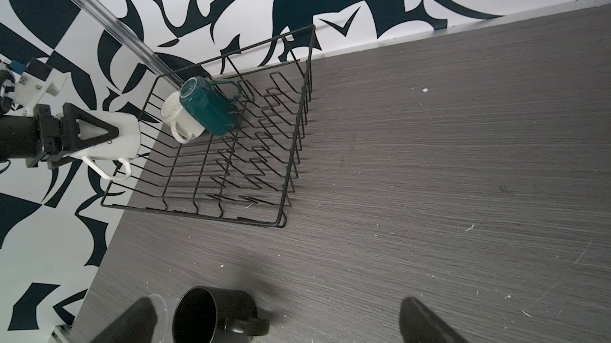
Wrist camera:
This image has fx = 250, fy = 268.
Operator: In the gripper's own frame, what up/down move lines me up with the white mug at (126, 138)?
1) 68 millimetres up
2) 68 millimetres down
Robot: 2
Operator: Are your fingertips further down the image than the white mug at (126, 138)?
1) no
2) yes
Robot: 2
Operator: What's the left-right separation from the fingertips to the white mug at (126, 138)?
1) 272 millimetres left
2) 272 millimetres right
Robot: 1
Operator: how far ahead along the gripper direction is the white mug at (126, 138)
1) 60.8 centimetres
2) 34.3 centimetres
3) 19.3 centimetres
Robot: 2
